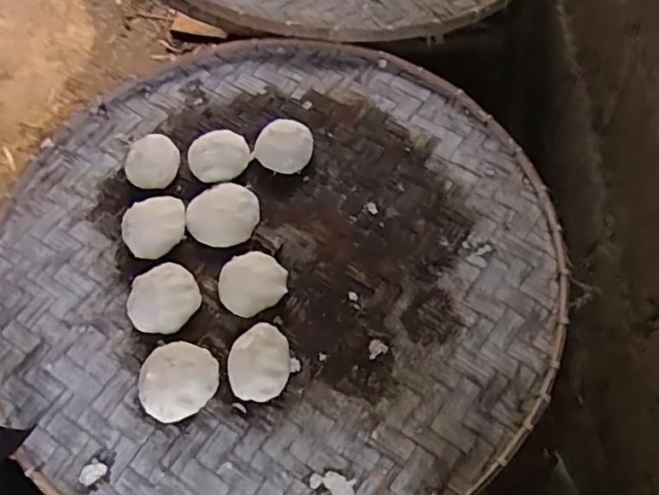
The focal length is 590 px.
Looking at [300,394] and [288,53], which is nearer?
[300,394]

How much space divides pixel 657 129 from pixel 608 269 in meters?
0.23

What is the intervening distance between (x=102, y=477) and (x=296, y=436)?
21.5 cm

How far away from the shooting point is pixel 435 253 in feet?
2.52

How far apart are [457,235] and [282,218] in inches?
9.19

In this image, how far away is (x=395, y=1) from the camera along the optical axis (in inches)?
38.05

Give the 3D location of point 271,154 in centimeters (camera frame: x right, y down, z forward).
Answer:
(-8.1, -12.9, 82.5)

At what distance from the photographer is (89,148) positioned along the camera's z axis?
848 mm

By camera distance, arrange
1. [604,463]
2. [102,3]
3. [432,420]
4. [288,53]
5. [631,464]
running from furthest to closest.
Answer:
1. [102,3]
2. [288,53]
3. [604,463]
4. [631,464]
5. [432,420]

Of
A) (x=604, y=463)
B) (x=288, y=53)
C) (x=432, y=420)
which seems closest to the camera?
(x=432, y=420)

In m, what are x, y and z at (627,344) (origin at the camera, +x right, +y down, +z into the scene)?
(0.373, 0.121, 0.742)

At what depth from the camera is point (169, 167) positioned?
0.81 m

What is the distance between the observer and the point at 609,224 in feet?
2.76

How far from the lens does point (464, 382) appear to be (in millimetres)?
688

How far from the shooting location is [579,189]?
3.089 ft

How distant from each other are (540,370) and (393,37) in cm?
54.1

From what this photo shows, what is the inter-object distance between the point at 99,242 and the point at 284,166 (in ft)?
0.87

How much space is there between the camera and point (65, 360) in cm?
70.1

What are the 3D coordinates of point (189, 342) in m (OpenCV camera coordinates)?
(-0.163, 0.111, 0.694)

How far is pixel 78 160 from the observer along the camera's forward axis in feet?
2.76

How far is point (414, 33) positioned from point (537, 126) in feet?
1.04

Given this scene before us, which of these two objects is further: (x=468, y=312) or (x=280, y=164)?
(x=280, y=164)

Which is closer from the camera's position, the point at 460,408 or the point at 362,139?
the point at 460,408
